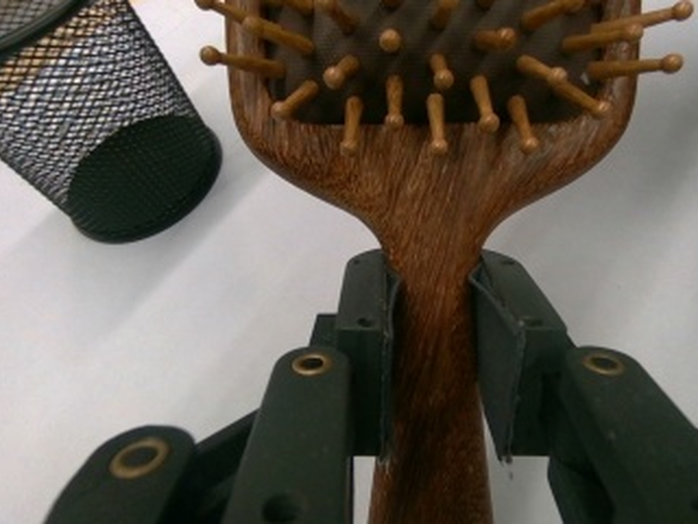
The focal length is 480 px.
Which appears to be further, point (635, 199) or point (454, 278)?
point (635, 199)

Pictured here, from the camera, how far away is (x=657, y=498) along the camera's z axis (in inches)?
1.74

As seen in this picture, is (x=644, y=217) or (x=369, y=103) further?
(x=644, y=217)

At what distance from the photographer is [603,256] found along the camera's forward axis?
169 mm

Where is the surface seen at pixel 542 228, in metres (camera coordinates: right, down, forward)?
(0.076, -0.013, 0.181)

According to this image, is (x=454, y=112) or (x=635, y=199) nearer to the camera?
(x=454, y=112)

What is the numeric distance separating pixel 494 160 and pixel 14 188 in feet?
0.953

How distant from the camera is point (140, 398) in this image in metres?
0.187

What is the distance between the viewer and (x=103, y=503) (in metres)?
0.049

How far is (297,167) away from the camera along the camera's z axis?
88 mm

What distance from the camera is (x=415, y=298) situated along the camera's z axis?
3.39 inches

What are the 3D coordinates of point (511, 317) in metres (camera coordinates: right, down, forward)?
(0.025, 0.008, 0.070)

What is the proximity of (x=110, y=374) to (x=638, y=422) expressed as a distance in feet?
0.639

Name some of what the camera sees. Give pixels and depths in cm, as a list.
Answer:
- hairbrush [432, 206]: 8.6 cm
- cup [83, 121]: 18.6 cm

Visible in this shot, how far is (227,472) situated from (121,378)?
0.491 feet

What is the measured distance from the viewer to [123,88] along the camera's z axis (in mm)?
189

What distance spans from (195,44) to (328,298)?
0.223 metres

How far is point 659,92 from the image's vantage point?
20.3cm
